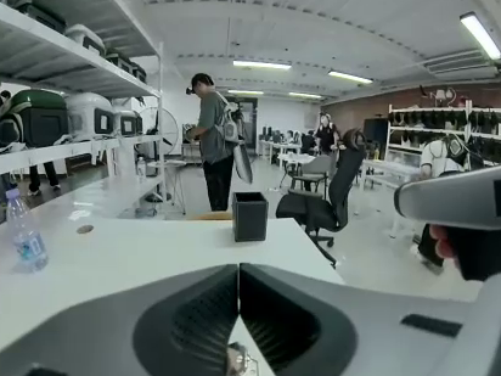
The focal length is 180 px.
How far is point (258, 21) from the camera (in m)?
2.24
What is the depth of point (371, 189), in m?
3.47
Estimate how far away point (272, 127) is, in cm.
478.5
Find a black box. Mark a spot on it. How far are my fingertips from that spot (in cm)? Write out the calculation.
Where the fingertips would meet: at (247, 262), depth ≈ 11.0 cm
Black box: at (249, 207), depth ≈ 46.3 cm
Ahead = object depth − fingertip depth = 46.3 − 11.0 = 35.3 cm
Right of the fingertips ≈ 3.0 cm
Down from the fingertips ≈ 2.2 cm
Distance = √(ahead² + right² + down²) = √(35.3² + 3.0² + 2.2²) = 35.5 cm
